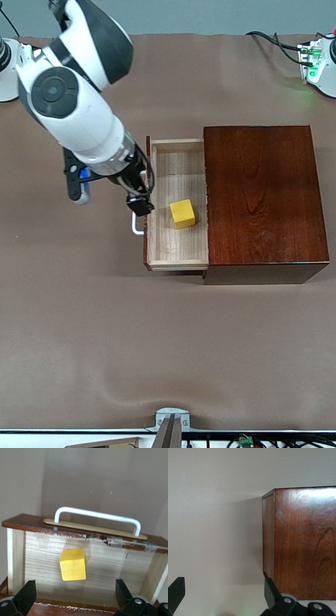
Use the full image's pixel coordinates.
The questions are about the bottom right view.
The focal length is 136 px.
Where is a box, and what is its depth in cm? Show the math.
Location: (309, 542)
Opposite edges: (303, 487), (303, 600)
Size in pixels = 600 - 487 = 113 px
Physical size: about 33.9 cm
Depth = focal length * physical size / size in pixels = 136 * 33.9 / 113 = 40.8 cm
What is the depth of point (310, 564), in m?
0.40
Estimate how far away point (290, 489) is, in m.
0.37
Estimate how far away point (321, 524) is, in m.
0.38
